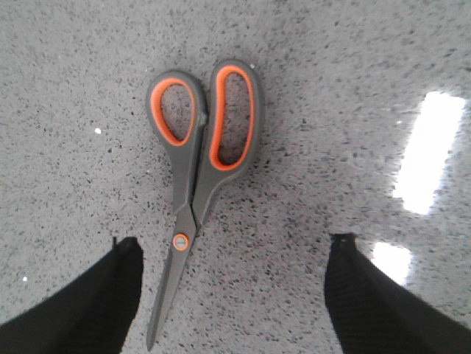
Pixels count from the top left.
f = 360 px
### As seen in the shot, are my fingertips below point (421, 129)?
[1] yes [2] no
1

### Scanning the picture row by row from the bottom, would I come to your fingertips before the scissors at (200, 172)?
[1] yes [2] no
1

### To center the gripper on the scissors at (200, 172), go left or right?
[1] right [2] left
2

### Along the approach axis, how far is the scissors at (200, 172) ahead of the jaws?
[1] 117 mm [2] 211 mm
1

